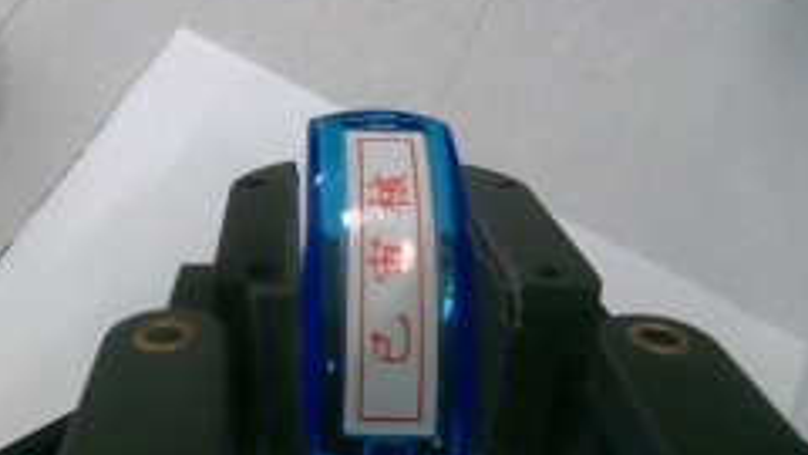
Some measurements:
Estimate the physical length of the white label located at column 388, row 382 from the picture. In m, please. Return JSON.
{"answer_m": 0.042}
How broad is the white label located at column 388, row 382? In m, please. Return JSON.
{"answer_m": 0.011}
Say the depth of the white label located at column 388, row 382. In m, please. Return JSON.
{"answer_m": 0.095}
